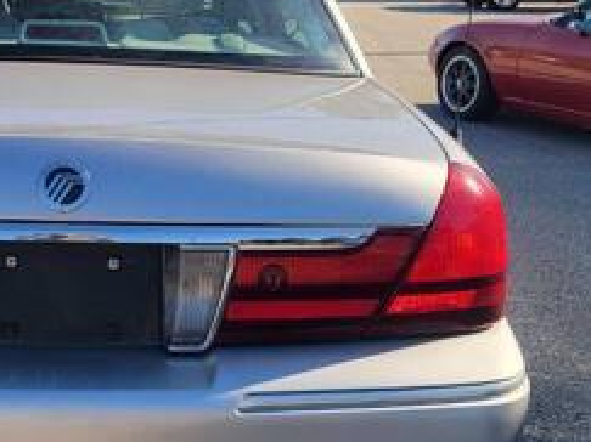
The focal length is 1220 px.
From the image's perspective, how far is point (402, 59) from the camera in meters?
14.8

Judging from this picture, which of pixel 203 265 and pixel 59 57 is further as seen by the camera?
pixel 59 57

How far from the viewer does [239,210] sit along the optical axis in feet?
7.21

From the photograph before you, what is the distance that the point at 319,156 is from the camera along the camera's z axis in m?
2.33

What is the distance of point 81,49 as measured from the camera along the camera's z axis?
3114mm

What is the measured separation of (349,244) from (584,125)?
22.8 ft

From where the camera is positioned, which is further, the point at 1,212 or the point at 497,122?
the point at 497,122

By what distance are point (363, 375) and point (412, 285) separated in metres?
0.21

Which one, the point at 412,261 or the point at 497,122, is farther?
the point at 497,122

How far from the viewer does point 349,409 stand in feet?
7.28

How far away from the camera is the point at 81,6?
365 centimetres

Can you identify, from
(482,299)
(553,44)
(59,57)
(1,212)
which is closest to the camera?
(1,212)

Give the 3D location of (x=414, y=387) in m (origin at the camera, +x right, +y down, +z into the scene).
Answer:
(0.21, 0.30, 2.29)

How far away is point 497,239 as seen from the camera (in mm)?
2503

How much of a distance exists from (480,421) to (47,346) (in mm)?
806

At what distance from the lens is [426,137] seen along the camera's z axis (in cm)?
265

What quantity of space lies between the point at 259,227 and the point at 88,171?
0.32m

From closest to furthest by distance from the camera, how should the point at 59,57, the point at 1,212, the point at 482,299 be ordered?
1. the point at 1,212
2. the point at 482,299
3. the point at 59,57

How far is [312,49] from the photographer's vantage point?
3381 mm

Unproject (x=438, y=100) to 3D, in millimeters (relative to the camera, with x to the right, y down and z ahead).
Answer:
(1210, -1033, 10768)

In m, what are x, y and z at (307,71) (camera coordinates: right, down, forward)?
(0.03, -0.39, 3.19)

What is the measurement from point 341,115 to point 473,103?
7395 millimetres

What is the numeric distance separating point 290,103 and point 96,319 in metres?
0.77
